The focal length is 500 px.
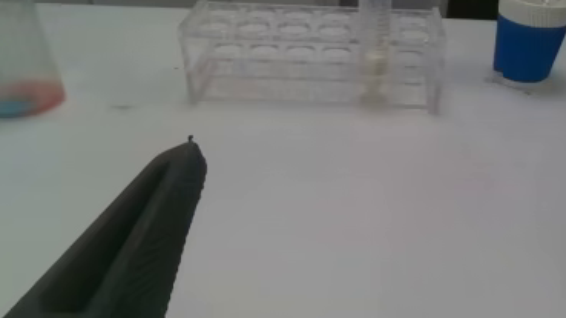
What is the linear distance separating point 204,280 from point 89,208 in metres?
0.117

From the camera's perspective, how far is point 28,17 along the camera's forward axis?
0.458m

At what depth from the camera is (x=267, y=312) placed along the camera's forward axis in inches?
11.71

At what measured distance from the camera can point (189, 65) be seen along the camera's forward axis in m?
0.474

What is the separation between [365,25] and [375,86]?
2.22 inches

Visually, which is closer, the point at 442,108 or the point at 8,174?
the point at 8,174

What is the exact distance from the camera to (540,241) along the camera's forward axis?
1.060ft

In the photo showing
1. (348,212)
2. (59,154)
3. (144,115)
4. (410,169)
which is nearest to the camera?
(348,212)

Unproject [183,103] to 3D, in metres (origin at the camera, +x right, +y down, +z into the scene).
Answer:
(-0.093, -0.052, 0.499)

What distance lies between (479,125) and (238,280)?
0.870ft

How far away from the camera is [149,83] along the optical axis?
53.4cm

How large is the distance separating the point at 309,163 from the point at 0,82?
278 mm

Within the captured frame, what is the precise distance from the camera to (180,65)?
56.7cm

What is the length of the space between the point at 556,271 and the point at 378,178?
5.78 inches

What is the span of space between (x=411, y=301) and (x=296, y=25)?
1.004ft

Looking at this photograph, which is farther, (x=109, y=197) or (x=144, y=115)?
(x=144, y=115)

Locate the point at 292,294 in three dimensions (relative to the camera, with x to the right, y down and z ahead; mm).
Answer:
(7, 84, 306)

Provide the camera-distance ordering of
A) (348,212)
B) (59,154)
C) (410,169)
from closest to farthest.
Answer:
1. (348,212)
2. (410,169)
3. (59,154)

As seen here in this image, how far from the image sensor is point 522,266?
307mm

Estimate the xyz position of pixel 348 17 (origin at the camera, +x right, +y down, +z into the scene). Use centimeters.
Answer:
(6.7, -13.9, 49.4)

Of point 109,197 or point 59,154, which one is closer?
point 109,197

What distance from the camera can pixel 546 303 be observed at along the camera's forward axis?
11.14 inches

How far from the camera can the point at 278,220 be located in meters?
0.360
